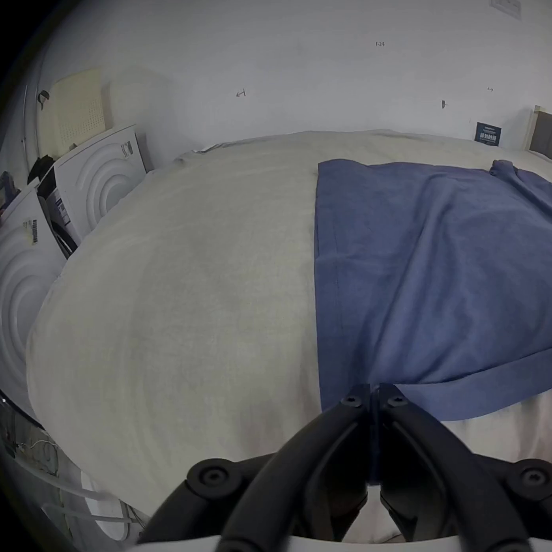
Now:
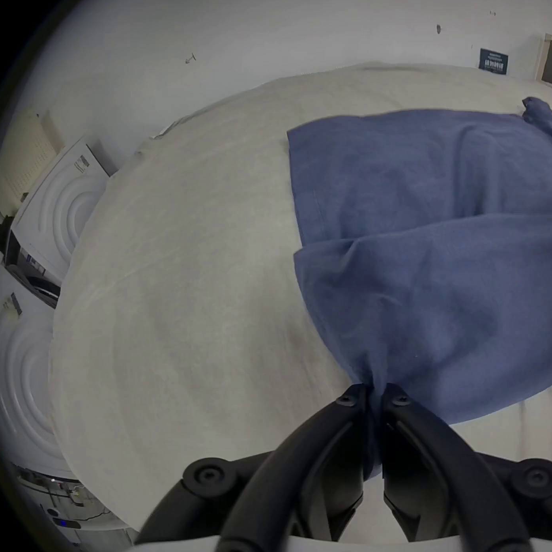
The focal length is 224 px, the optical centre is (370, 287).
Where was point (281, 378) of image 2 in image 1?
[288, 282]
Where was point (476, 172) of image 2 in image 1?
[438, 199]
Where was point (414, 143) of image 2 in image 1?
[399, 182]
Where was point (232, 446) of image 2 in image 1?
[232, 326]
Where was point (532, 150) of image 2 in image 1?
[489, 192]
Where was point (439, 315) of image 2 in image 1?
[398, 258]
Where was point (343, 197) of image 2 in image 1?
[348, 203]
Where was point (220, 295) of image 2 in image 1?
[256, 241]
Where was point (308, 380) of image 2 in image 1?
[307, 283]
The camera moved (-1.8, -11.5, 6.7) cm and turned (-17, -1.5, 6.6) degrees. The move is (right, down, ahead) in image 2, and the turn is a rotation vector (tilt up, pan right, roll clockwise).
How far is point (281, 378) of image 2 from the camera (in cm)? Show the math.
In image 1: (288, 282)
Lens distortion: too large to triangulate
Estimated depth ≈ 13.2 cm
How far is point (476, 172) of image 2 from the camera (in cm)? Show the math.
In image 1: (438, 199)
Lens distortion: too large to triangulate
Estimated depth ≈ 19.4 cm
